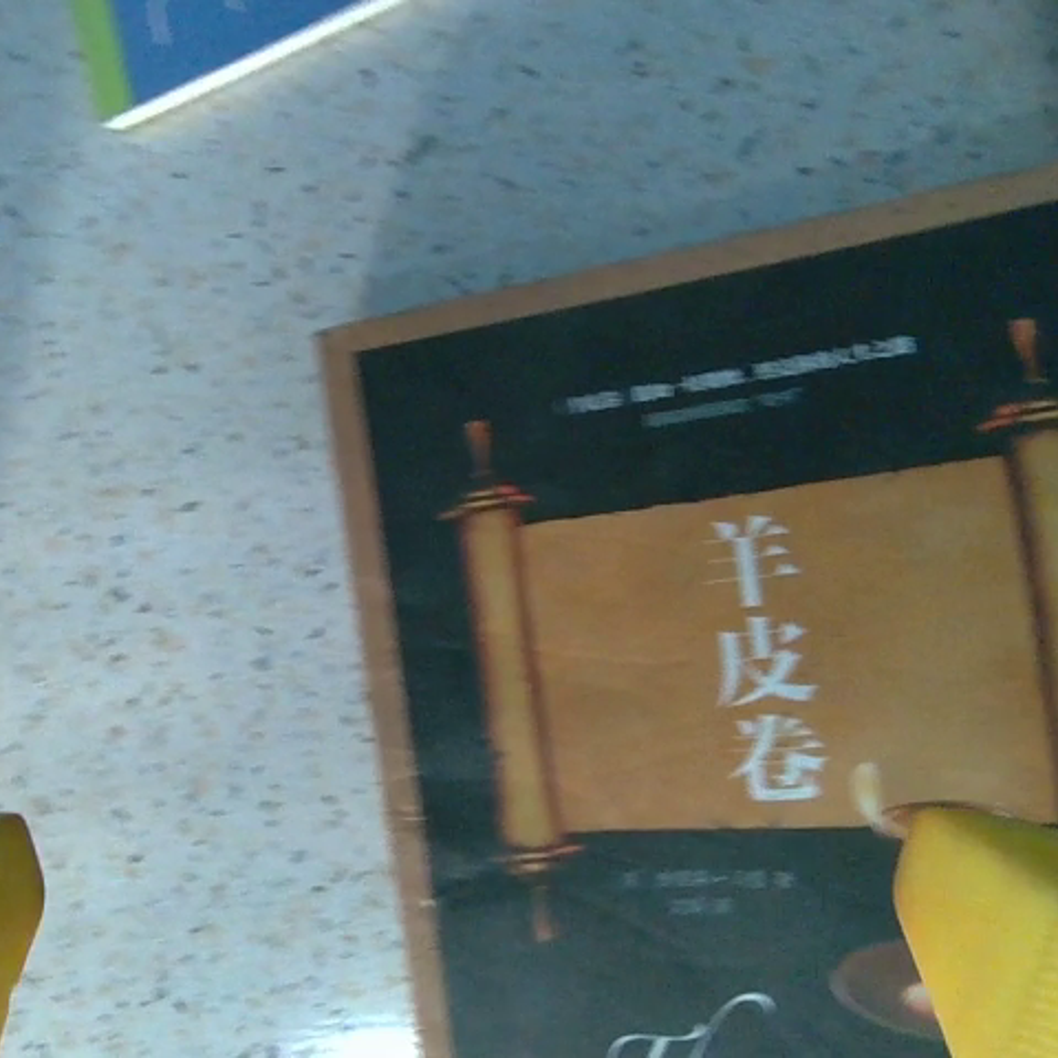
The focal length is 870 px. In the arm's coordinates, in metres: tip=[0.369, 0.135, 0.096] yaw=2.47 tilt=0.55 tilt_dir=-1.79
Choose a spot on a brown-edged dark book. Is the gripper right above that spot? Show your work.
Brown-edged dark book: pixel (781, 640)
Where the gripper would land: (562, 736)
Offset right in the image ≈ 0.038 m
Offset up in the image ≈ 0.018 m
Image right, in the arm's axes = (cos(yaw), sin(yaw)) = (cos(2.47), sin(2.47)) = (-0.783, 0.622)
Image up, in the arm's axes = (-sin(yaw), cos(yaw)) = (-0.622, -0.783)
Move = offset right * image right + offset up * image up = 0.038 * (-0.783, 0.622) + 0.018 * (-0.622, -0.783) = (-0.041, 0.010) m
Target = tip + move = (0.369, 0.135) + (-0.041, 0.010) = (0.328, 0.145) m
Length of the move = sqrt((-0.041)^2 + 0.010^2) = 0.042 m
Lined up (within 0.02 m)? 0.042 >= 0.02, so no
